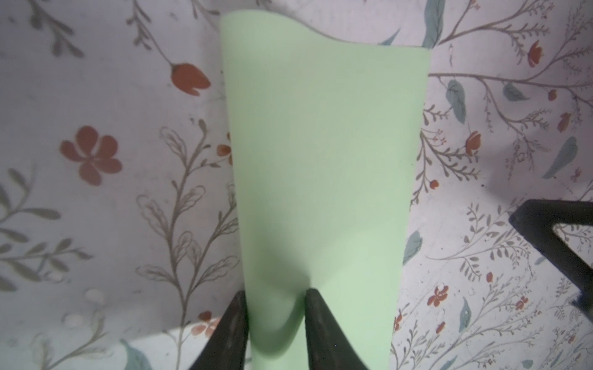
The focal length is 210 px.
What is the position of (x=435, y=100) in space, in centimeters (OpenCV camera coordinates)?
(7.6, -3.8, 10.0)

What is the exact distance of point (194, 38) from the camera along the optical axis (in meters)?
0.068

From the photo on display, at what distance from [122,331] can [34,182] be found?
0.062 meters

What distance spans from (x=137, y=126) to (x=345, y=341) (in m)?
0.093

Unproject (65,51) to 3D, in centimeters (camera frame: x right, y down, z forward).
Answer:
(-6.2, -3.6, 6.0)

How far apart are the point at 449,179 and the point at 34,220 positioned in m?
0.183

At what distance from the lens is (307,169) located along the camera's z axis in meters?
0.084

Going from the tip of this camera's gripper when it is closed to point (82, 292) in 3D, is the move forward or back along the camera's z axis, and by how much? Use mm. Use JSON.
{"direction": "back", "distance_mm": 17}

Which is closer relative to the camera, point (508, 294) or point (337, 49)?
point (337, 49)

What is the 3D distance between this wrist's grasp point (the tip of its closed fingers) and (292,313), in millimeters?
11

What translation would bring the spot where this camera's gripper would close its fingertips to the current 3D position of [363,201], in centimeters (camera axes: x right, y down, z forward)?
(4.1, -4.3, 0.4)

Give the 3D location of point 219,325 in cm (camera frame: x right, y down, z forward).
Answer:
(-2.0, 4.6, 7.2)

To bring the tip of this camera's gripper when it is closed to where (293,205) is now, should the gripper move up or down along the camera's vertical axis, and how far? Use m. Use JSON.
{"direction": "up", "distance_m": 0.042}

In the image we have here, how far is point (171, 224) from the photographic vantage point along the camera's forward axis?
0.263 feet

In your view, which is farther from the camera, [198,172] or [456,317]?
[456,317]

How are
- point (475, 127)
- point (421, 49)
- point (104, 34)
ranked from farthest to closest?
point (475, 127), point (421, 49), point (104, 34)

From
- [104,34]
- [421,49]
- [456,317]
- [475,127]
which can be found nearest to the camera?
[104,34]

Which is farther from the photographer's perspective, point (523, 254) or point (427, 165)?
point (523, 254)

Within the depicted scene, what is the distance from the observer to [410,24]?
0.087m

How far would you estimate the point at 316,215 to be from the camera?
3.57 inches

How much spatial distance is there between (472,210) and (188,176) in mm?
162

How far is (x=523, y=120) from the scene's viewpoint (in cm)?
12.0

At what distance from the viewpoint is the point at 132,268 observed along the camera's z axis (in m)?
0.080

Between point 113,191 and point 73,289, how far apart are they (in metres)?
0.039

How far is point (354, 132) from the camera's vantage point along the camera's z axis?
0.289 ft

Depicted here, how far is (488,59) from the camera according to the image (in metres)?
0.103
